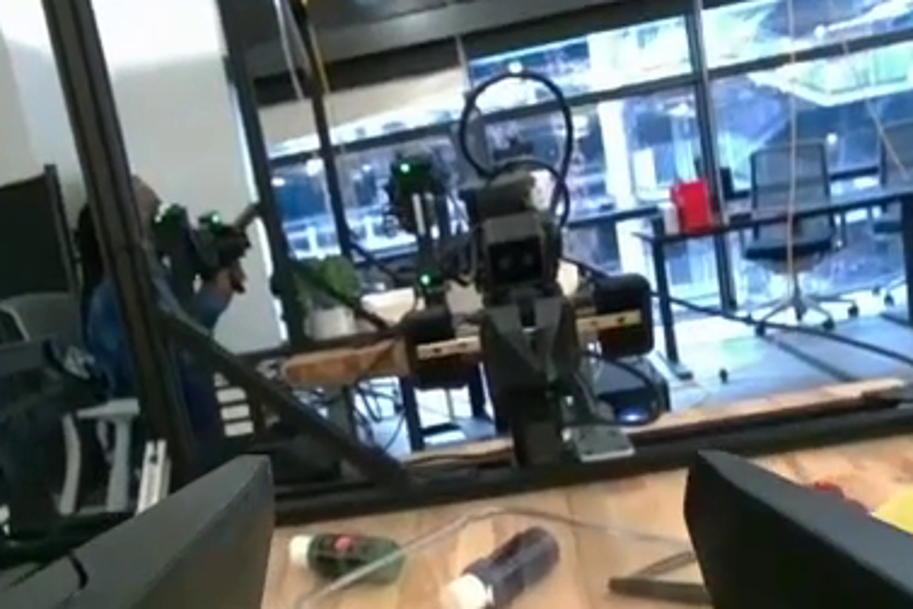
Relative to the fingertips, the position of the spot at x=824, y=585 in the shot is lower.
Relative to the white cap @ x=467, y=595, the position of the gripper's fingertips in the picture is higher.
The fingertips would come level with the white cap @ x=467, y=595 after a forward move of 35cm.
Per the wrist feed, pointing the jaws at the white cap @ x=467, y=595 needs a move down.
